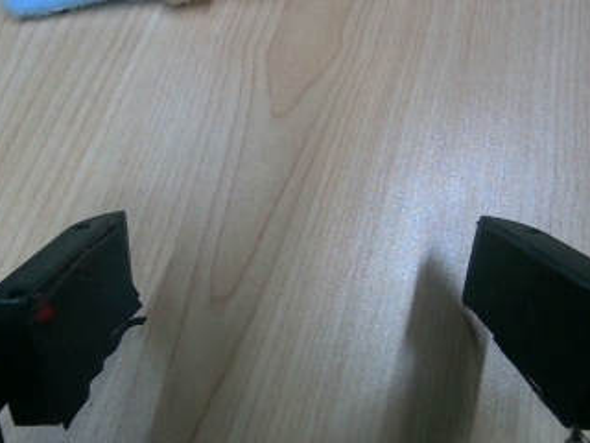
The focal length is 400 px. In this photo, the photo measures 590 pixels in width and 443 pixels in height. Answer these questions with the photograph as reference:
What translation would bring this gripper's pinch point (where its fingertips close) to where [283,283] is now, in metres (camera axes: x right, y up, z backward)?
(-0.003, -0.009, 0.008)

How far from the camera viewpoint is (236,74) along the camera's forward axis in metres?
0.128

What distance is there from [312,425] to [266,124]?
0.084 metres

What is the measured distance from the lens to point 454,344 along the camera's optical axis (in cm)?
10.3

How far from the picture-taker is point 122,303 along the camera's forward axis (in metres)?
0.085

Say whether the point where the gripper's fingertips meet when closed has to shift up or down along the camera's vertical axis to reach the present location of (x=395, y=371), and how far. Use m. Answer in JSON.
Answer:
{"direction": "down", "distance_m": 0.029}

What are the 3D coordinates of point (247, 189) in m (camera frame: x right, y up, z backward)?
(-0.014, 0.009, -0.115)

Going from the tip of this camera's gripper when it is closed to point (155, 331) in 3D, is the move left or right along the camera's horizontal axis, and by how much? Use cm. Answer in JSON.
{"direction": "left", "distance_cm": 3.6}

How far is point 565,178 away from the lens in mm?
119

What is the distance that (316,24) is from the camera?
5.35 inches

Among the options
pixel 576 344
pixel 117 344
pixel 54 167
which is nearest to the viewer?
pixel 576 344

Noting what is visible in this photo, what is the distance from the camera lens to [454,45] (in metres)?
0.134

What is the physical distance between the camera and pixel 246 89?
0.415 ft

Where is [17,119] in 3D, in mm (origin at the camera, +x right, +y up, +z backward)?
(-89, 33, -121)

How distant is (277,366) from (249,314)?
0.014 metres

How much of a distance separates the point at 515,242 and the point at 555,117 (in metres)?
0.069

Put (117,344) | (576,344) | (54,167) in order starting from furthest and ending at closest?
1. (54,167)
2. (117,344)
3. (576,344)

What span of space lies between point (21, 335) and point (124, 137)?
0.077 m

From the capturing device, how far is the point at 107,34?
0.133 m

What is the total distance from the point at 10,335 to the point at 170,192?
0.062m

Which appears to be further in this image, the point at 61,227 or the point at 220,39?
the point at 220,39

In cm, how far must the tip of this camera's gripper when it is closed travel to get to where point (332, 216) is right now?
1.4

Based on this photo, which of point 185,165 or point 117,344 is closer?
point 117,344

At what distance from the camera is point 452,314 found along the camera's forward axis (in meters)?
0.105

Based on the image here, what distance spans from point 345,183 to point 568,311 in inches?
2.45

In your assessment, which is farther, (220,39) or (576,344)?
(220,39)

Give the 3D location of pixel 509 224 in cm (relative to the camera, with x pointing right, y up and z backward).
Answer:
(4.4, -0.1, -8.6)
